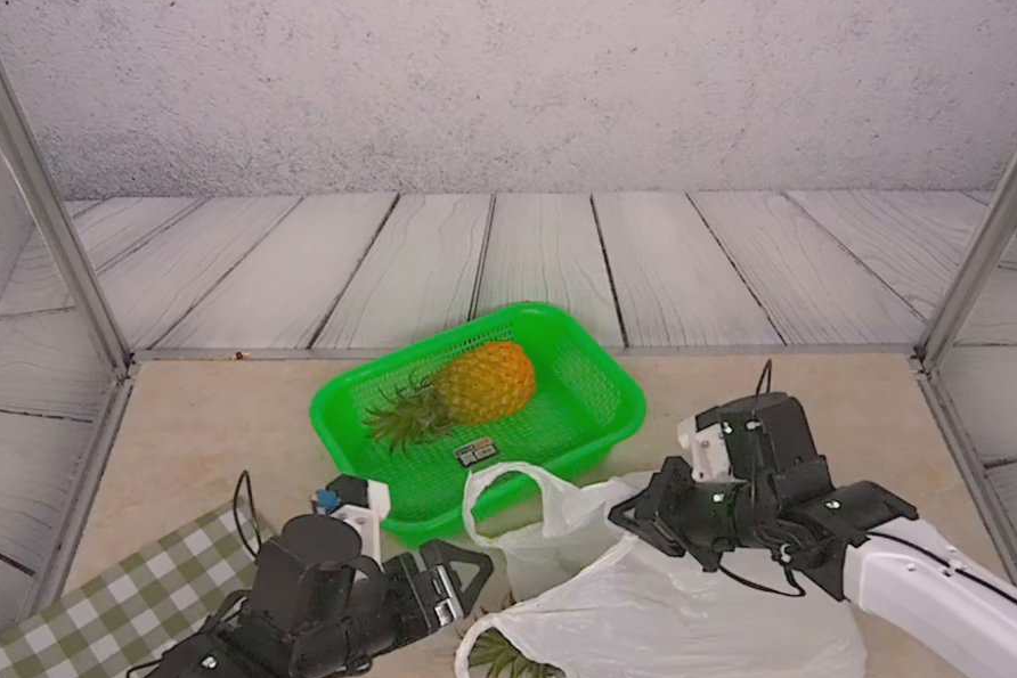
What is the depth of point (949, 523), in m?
1.051
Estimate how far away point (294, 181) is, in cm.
106.9
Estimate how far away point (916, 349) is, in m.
1.263
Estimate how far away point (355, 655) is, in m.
0.643
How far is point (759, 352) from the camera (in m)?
1.259
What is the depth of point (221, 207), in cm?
109.2
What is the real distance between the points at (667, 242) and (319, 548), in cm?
73.3
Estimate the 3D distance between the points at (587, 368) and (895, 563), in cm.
58.6
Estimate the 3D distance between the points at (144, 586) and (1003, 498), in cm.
107.7
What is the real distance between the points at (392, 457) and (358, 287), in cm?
24.8
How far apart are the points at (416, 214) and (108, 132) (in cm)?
37.5
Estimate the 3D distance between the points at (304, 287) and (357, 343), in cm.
12.2
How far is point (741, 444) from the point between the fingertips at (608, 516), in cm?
19.8
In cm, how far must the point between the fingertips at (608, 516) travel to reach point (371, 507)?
25.3
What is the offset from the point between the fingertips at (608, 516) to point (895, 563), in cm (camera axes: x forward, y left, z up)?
-27.8, -14.7, 0.2
